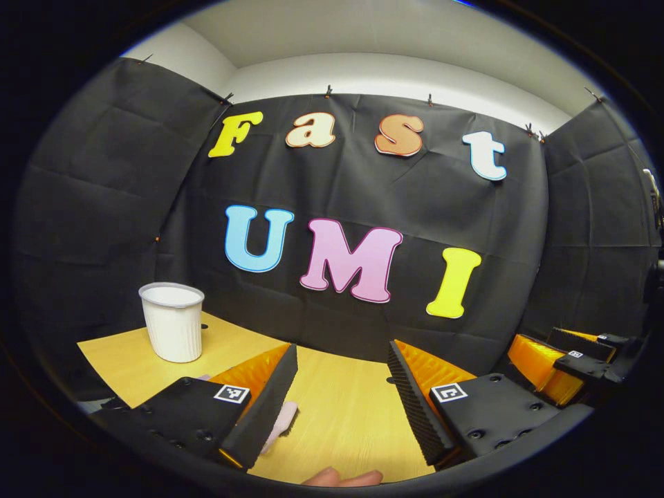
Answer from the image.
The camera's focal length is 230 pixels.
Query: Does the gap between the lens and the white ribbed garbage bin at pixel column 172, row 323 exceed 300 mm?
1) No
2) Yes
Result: 2) Yes
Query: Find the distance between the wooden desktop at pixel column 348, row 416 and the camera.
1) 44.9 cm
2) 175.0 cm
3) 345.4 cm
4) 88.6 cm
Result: 1) 44.9 cm
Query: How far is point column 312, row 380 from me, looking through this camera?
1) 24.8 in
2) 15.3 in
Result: 1) 24.8 in
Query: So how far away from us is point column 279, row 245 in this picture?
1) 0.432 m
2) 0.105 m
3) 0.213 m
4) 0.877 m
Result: 4) 0.877 m
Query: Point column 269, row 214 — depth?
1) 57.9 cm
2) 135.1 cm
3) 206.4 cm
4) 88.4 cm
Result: 4) 88.4 cm
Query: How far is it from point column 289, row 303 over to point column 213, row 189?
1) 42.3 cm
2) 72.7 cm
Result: 2) 72.7 cm
